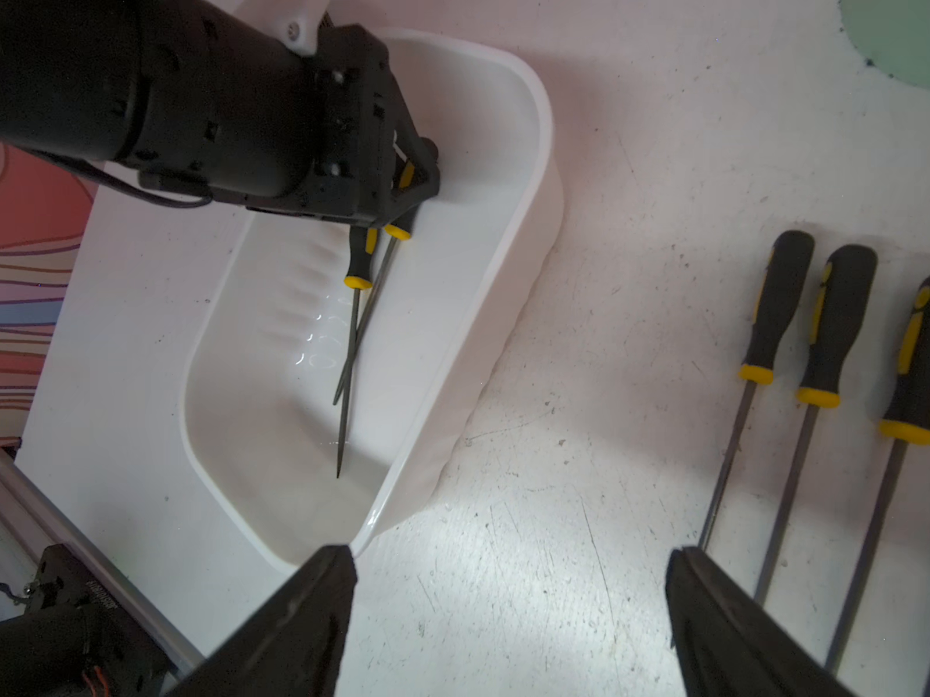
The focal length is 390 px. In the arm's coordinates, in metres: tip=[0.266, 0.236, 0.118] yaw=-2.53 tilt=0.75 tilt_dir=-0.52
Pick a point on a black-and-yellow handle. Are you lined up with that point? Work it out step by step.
Black-and-yellow handle: at (851, 265)
Going straight down, the gripper lands at: (601, 501)
Error right in the image ≈ 0.106 m
Error up in the image ≈ 0.094 m
Image right, in the arm's axes = (cos(yaw), sin(yaw)) = (cos(-2.53), sin(-2.53)) = (-0.819, -0.574)
Image up, in the arm's axes = (-sin(yaw), cos(yaw)) = (0.574, -0.819)
Move = error right · image right + error up · image up = 0.106 · (-0.819, -0.574) + 0.094 · (0.574, -0.819) = (-0.033, -0.138) m
Goal = tip + move = (0.266, 0.236) + (-0.033, -0.138) = (0.233, 0.098) m
Length of the move = √((-0.033)² + (-0.138)²) = 0.142 m
Lined up (within 0.02 m)? 0.142 ≥ 0.02, so no
